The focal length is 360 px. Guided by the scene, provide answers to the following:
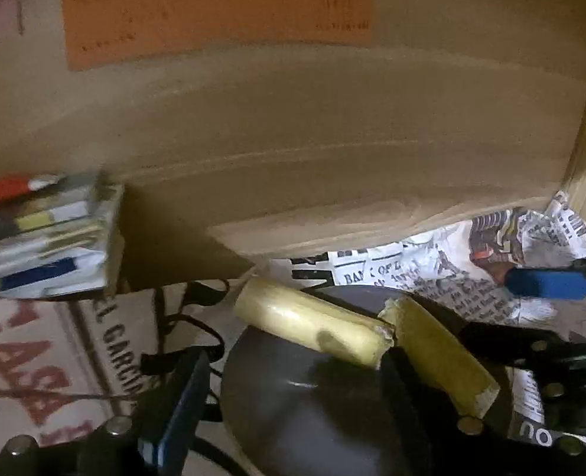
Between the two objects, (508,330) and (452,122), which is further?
(452,122)

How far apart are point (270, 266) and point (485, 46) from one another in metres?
0.272

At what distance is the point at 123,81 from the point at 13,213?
0.108 metres

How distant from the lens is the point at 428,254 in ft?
1.162

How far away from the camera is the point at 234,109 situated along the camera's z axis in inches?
9.18

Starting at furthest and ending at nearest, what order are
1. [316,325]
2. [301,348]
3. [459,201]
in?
[459,201] > [301,348] > [316,325]

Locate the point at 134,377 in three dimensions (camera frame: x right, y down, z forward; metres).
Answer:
(-0.089, 0.076, 0.178)

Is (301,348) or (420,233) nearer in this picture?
(301,348)

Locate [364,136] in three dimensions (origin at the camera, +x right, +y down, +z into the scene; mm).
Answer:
(56, -80, 276)

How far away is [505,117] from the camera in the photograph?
0.303m

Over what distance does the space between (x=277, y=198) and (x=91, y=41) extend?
0.180m

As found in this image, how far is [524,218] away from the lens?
0.389 m

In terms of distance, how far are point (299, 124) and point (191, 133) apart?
0.076 metres

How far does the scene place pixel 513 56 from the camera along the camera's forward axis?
0.869 ft

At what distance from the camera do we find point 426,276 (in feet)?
1.116

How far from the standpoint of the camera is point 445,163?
314 millimetres

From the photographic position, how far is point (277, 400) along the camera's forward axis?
21.7cm

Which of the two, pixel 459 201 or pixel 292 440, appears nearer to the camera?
pixel 292 440

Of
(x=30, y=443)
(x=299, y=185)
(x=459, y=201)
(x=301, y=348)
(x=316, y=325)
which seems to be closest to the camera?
(x=30, y=443)

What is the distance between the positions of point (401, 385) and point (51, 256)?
0.530 ft

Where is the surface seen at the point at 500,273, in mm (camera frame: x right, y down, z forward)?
(218, 34, 337)

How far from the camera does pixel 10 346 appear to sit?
125mm

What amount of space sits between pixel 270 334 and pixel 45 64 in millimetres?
246
